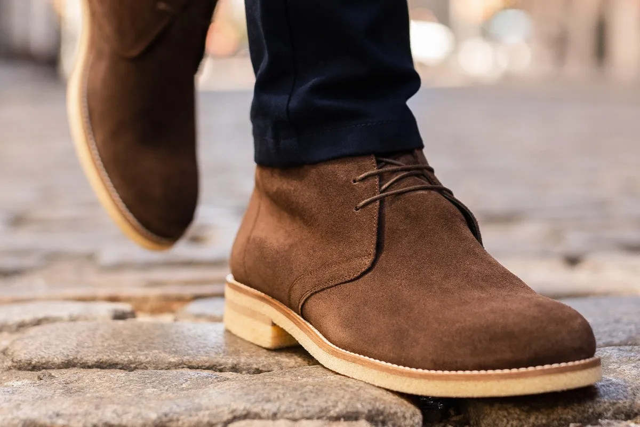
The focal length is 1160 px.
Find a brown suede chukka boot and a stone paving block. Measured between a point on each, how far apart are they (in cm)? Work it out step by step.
Brown suede chukka boot: at (393, 284), depth ≈ 80.9 cm
Stone paving block: at (145, 349), depth ≈ 88.7 cm
Offset in the image plane ≈ 19.2 cm
Depth offset = 88.7 - 80.9 = 7.8 cm
Distance = √(offset in the image plane² + depth offset²) = √(19.2² + 7.8²) = 20.7 cm
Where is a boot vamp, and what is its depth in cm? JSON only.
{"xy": [445, 301], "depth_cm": 78.7}
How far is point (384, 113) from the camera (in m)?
0.840
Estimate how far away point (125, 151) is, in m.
1.091
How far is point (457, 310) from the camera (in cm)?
77.8
